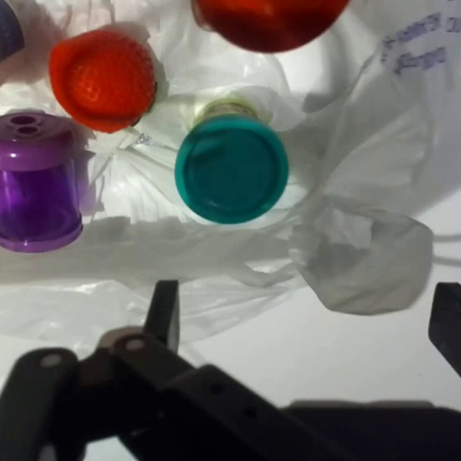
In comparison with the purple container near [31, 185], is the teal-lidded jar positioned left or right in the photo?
right
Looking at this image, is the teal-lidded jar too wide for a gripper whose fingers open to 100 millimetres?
no
